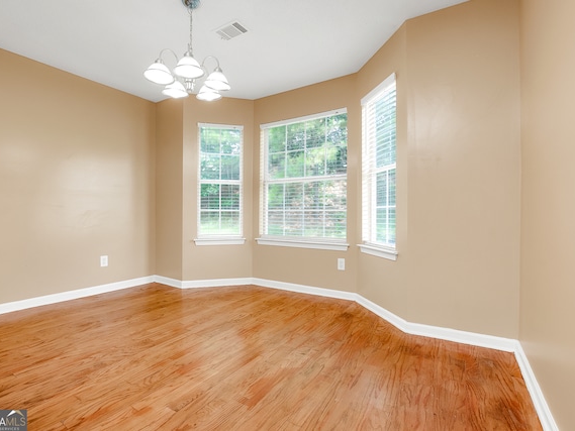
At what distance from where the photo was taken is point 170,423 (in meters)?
1.42

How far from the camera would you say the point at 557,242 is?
1.36 m

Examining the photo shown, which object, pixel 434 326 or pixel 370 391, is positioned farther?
pixel 434 326

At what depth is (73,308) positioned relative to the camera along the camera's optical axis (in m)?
3.15

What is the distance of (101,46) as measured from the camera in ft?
9.47

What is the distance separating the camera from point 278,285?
3997 millimetres

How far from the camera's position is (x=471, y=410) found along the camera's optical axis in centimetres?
154

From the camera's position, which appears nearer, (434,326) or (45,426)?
(45,426)

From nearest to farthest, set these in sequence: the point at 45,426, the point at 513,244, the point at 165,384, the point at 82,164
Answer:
1. the point at 45,426
2. the point at 165,384
3. the point at 513,244
4. the point at 82,164

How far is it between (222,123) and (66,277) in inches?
106

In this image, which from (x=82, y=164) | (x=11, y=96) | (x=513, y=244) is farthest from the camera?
(x=82, y=164)

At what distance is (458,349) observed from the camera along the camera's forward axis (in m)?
2.22

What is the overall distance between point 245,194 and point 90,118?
211 cm

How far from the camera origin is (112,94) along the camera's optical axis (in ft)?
12.6

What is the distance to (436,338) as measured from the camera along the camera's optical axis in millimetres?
2413

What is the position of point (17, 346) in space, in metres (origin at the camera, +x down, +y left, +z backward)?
(1.00, 2.06, -2.23)

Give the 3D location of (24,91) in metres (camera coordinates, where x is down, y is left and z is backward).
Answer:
(-1.30, 2.75, -3.07)

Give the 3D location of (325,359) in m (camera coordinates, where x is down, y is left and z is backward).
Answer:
(1.02, -0.27, -2.07)

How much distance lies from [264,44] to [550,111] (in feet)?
7.75

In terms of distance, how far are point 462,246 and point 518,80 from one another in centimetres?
127

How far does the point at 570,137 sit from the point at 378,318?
2147 mm

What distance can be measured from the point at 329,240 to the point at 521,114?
217cm

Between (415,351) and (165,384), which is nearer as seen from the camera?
(165,384)
